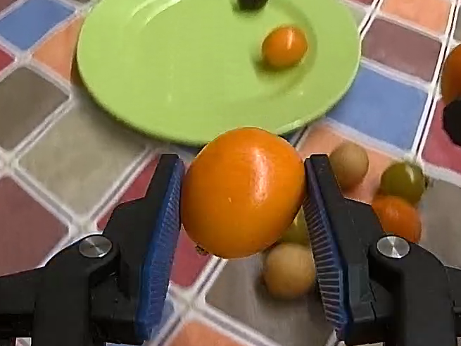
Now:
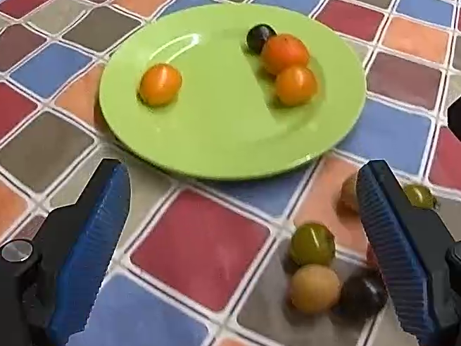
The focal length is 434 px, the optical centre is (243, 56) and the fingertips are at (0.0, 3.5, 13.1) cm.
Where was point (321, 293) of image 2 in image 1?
[295, 275]
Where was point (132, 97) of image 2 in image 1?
[111, 52]
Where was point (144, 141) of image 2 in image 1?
[120, 100]
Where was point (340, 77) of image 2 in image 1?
[333, 41]
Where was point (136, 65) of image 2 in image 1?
[118, 20]
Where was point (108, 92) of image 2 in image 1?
[87, 47]
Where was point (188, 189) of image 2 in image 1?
[163, 154]
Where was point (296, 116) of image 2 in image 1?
[283, 80]
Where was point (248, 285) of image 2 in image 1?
[220, 262]
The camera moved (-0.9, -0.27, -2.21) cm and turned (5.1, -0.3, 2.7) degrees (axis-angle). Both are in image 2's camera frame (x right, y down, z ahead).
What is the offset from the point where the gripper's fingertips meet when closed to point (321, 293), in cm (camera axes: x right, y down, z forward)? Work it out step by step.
Match in image 1: (295, 275)
Lens distortion: too large to triangulate
Depth ≈ 20.4 cm
Right of the camera ≈ 4.1 cm
Down from the camera ≈ 12.6 cm
Offset = (right, down, depth) - fingertips = (4.1, 12.6, 20.4) - (0.0, 3.5, 13.1) = (4.1, 9.1, 7.3) cm
Between the fingers? no
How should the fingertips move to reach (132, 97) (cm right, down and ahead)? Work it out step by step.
Match in image 1: (111, 52)
Lens distortion: too large to triangulate
Depth ≈ 34.2 cm
Right of the camera ≈ -9.0 cm
Down from the camera ≈ 3.3 cm
Offset = (right, down, depth) - fingertips = (-9.0, 3.3, 34.2) - (0.0, 3.5, 13.1) = (-9.0, -0.2, 21.1) cm
Between the fingers? no
